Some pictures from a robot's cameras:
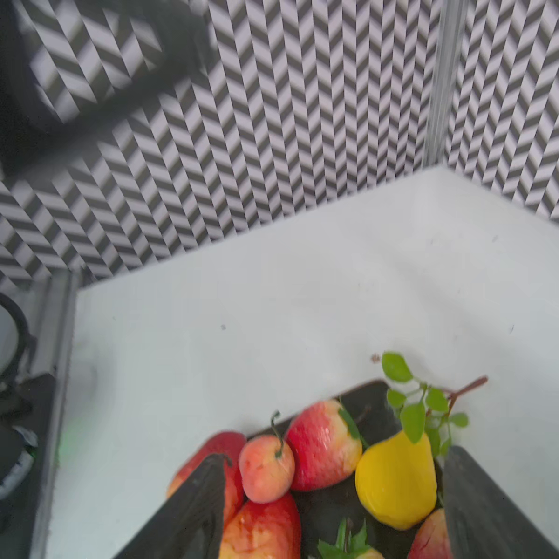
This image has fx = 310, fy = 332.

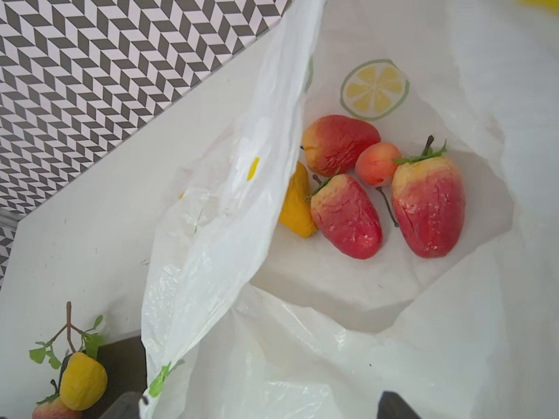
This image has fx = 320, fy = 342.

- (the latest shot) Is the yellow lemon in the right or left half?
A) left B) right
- A) left
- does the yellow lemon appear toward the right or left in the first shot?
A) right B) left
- A) right
